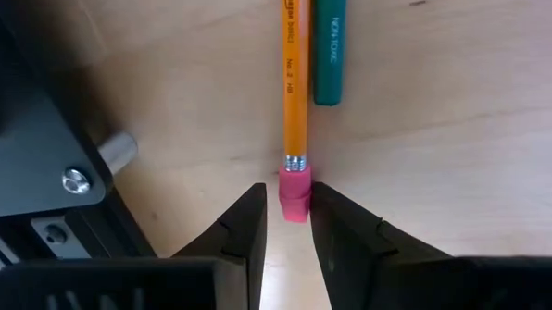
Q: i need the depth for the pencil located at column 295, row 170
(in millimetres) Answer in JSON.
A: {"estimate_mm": 100}
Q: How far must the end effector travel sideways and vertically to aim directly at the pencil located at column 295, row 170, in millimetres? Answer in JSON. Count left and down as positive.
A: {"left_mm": -2, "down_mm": -14}
